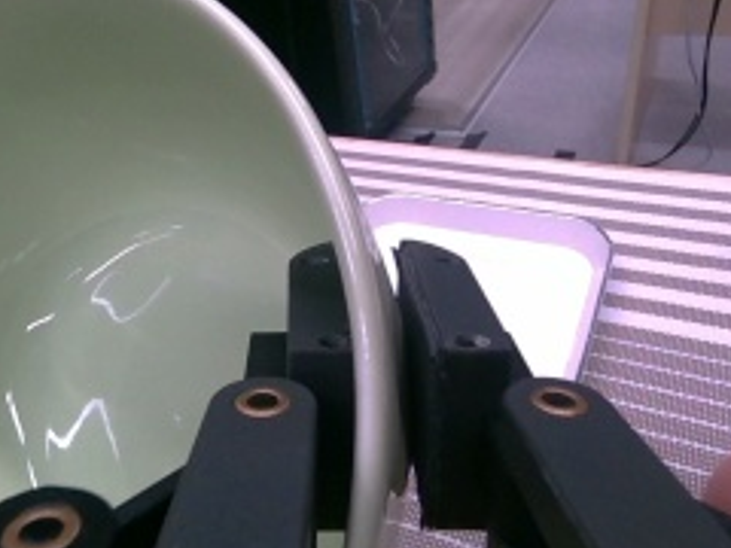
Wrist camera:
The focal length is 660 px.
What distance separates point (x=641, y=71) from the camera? 1.52 m
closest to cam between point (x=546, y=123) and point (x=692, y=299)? point (x=692, y=299)
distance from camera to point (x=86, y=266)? 0.17 m
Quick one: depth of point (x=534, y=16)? 2.46 m
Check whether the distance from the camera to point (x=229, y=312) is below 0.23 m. yes
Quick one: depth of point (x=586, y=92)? 1.94 m
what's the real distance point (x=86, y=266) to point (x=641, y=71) 1.58 m
